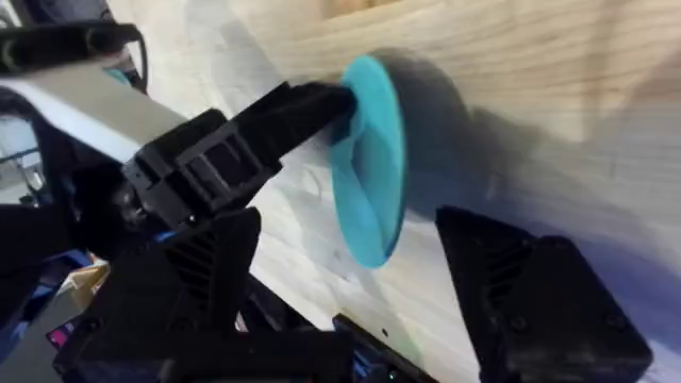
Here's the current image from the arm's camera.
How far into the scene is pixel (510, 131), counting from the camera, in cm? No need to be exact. 17 cm.
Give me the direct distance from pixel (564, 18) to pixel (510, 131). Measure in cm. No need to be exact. 5 cm.
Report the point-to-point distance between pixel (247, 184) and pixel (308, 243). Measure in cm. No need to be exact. 20 cm.
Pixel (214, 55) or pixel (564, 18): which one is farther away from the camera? Pixel (214, 55).
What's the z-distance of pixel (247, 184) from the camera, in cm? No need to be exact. 22 cm.
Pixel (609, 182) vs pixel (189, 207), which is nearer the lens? Pixel (609, 182).
